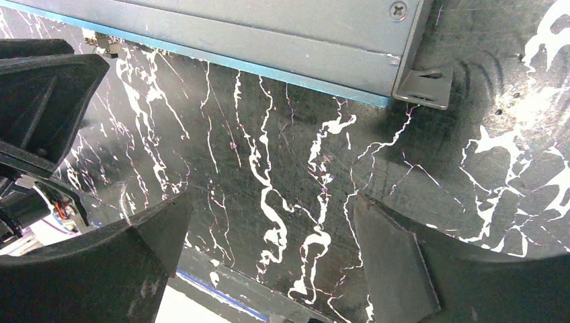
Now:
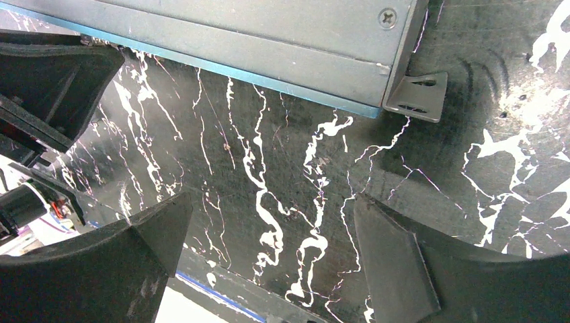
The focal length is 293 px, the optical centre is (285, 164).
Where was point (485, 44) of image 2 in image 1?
[481, 45]
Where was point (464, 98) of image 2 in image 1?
[461, 96]
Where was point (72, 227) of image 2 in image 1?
[74, 228]
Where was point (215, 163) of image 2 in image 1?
[221, 162]
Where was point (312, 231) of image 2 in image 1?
[316, 227]
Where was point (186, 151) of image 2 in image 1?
[193, 150]
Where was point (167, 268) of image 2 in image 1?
on the gripper
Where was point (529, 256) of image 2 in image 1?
[525, 247]
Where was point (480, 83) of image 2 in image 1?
[476, 82]
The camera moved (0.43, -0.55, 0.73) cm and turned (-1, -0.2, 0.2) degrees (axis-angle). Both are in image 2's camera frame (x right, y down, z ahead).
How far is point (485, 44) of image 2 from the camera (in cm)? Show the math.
Match in image 1: (481, 45)
Lens distortion: small
Without the rotation = (481, 45) rotated by (1, 0.2, -0.2) degrees = (483, 38)
Disparity in y = 38 - 44 = -6 px, too small to triangulate
Depth by eye: about 11.8 cm
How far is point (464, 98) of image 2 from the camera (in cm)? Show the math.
Match in image 1: (461, 96)
Lens distortion: small
Without the rotation = (461, 96) rotated by (1, 0.2, -0.2) degrees = (463, 90)
Disparity in y = 90 - 98 = -8 px, too small to triangulate
Depth by eye: about 13.2 cm
